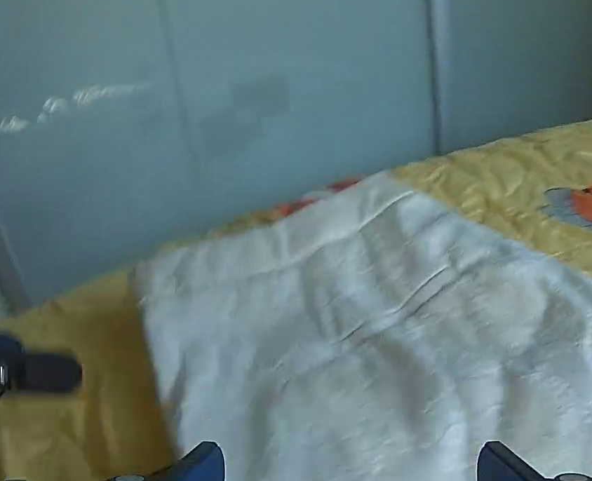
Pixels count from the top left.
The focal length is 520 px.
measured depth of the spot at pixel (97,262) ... 69.0 cm
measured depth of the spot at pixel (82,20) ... 57.9 cm
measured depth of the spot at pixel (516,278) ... 25.5 cm
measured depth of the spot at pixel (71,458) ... 21.0 cm
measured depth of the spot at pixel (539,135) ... 50.2 cm
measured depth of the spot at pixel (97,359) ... 27.6 cm
